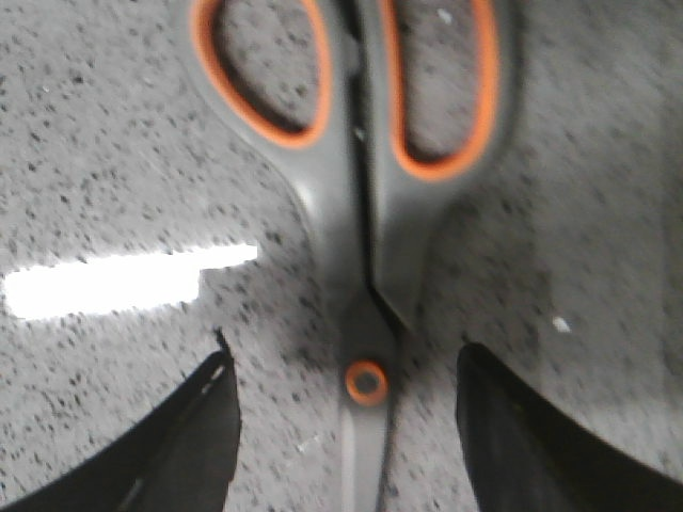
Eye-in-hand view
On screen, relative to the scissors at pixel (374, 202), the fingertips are lower.
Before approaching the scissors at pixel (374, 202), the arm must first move 0.7 cm to the right and 3.6 cm up.
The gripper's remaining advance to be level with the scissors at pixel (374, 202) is 2.5 cm.
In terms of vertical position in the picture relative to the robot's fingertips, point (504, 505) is further down.
